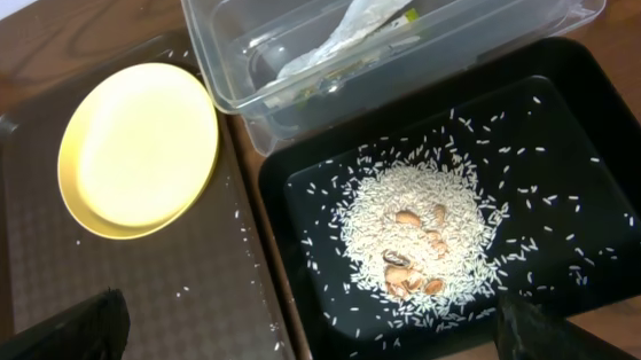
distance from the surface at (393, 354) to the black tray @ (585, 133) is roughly 0.230 metres
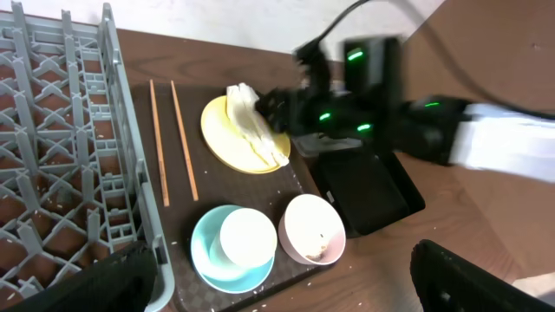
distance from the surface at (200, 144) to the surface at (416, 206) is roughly 0.522 metres
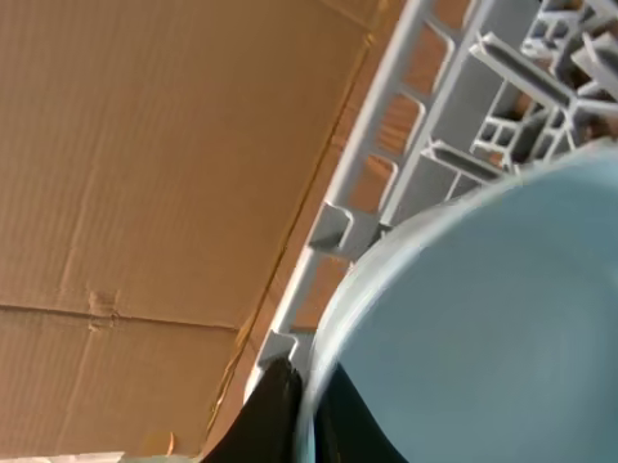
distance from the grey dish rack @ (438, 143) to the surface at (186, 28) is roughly 0.267 metres
